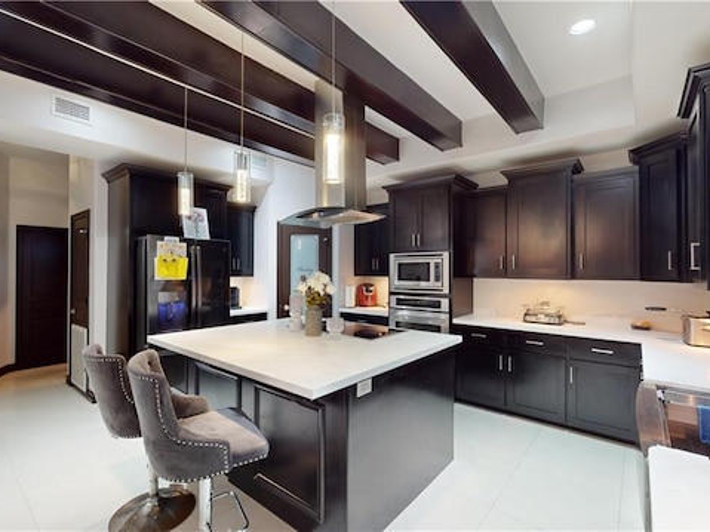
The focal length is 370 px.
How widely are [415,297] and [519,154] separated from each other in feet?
6.03

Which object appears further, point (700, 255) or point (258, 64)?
point (258, 64)

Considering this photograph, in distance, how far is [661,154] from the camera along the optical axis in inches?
121

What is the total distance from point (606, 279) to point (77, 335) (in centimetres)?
575

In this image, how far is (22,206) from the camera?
16.7 ft

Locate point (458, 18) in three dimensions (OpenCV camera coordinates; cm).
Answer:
(52, -125, 190)

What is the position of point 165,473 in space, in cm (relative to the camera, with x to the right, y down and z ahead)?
(-83, 91, 162)

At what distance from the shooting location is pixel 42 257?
530 cm

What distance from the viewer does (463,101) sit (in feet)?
11.4

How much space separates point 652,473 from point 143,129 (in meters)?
4.42

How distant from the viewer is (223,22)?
2.31 metres

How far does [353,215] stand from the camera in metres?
2.97

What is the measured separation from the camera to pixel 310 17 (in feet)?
6.76

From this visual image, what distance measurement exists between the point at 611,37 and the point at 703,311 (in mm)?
2426

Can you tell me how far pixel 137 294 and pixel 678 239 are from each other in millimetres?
4926

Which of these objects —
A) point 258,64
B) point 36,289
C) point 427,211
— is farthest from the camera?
point 36,289

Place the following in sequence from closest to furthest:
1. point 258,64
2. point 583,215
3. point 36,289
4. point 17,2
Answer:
1. point 17,2
2. point 258,64
3. point 583,215
4. point 36,289

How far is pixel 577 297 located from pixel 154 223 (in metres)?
4.56

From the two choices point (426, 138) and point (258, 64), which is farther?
point (426, 138)

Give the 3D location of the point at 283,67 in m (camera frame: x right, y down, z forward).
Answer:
(-0.55, -1.51, 2.83)

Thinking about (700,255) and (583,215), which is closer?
(700,255)

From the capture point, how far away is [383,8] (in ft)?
7.22

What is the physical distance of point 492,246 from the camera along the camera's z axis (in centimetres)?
412
